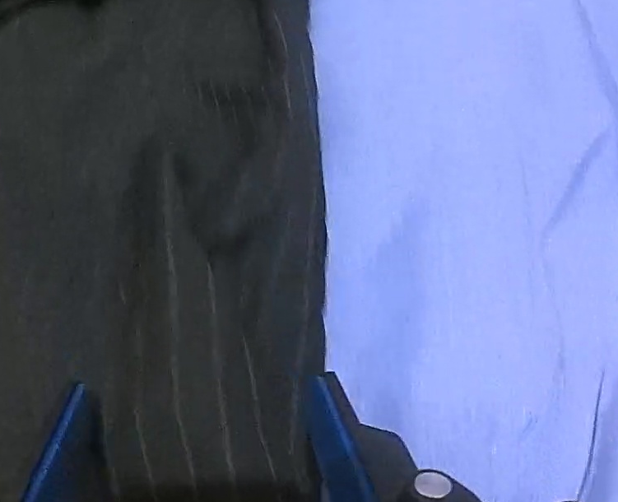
I want to know how far the spot at (x=83, y=244) is from the camera. Report lengths in cm. Just the number. -> 18.6
I want to know how far the spot at (x=9, y=269) is from the camera. Report lengths in cm. Just the number. -> 18.3
I want to know how far the spot at (x=435, y=104) is from the camera. Report lengths in cm. Just the number. -> 24.3
I want to know how far the spot at (x=543, y=439) is from the camera. Report lengths in cm. Just the number. -> 16.0
I want to know how far the spot at (x=471, y=434) is from the camera. Report lengths in cm. Just the number. -> 16.5
I want to know how far the spot at (x=371, y=305) is from the camera. Report lengths in cm. Just the number. -> 19.3
Straight-line distance, the spot at (x=83, y=244) to the spot at (x=20, y=120)? Report lengths in cm. Just the number. -> 9.8
